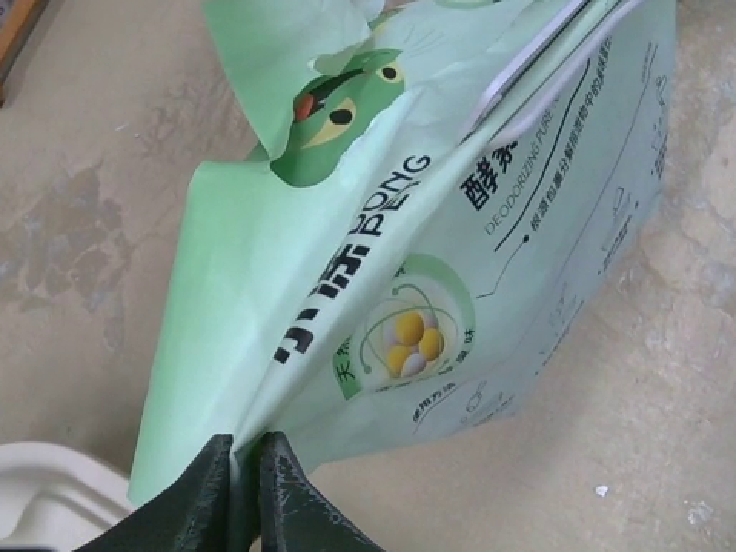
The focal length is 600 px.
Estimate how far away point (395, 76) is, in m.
0.215
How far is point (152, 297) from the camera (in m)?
0.350
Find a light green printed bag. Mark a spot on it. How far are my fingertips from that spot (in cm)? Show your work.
Where the fingertips would meet: at (248, 447), depth ≈ 14.8 cm
Light green printed bag: at (381, 280), depth ≈ 14.6 cm
Ahead = object depth − fingertip depth = 14.6 − 14.8 = -0.2 cm
Right of the fingertips ≈ 3.3 cm
Down from the fingertips ≈ -4.1 cm
Distance = √(ahead² + right² + down²) = √((-0.2)² + 3.3² + (-4.1)²) = 5.3 cm
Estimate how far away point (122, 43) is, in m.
0.379
